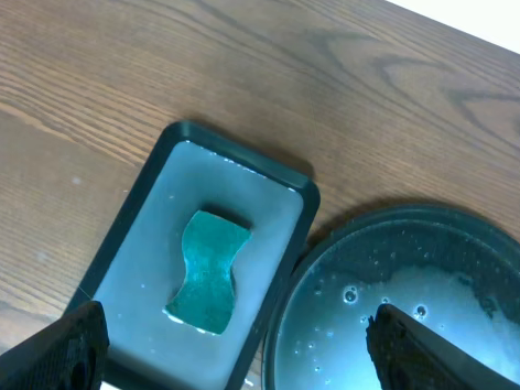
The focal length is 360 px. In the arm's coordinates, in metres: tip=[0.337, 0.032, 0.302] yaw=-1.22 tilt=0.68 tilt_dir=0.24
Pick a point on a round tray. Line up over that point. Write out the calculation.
Round tray: pixel (419, 257)
Spot straight below the gripper: (213, 288)
Offset right in the picture ≈ 0.240 m
Offset up in the picture ≈ 0.035 m
Picture right, in the arm's axes = (cos(yaw), sin(yaw)) = (cos(-1.22), sin(-1.22)) = (0.344, -0.939)
Picture up, in the arm's axes = (-sin(yaw), cos(yaw)) = (0.939, 0.344)
Move = offset right × picture right + offset up × picture up = 0.240 × (0.344, -0.939) + 0.035 × (0.939, 0.344) = (0.115, -0.213) m
Goal = tip + move = (0.337, 0.032) + (0.115, -0.213) = (0.452, -0.181) m
Length of the move = √(0.115² + (-0.213)²) = 0.242 m
Lined up already (within 0.02 m)? 0.242 ≥ 0.02, so no
